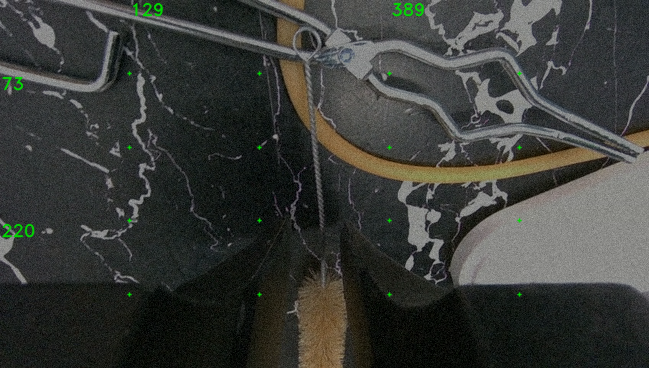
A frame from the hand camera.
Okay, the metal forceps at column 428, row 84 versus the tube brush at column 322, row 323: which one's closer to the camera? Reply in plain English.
That's the metal forceps.
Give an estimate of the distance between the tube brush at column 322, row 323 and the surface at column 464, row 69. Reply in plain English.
The distance is about 13.4 centimeters.
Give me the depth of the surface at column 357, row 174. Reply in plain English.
It's about 14.6 centimeters away.
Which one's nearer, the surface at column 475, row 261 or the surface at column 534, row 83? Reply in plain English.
the surface at column 534, row 83
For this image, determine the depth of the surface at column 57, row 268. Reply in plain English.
15.1 centimeters from the camera.
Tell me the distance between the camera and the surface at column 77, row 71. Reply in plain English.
Somewhere near 11.0 centimeters.
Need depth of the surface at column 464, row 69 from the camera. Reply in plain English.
That's 12.8 centimeters.
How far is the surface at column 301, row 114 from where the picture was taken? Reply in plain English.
Roughly 12.5 centimeters from the viewpoint.
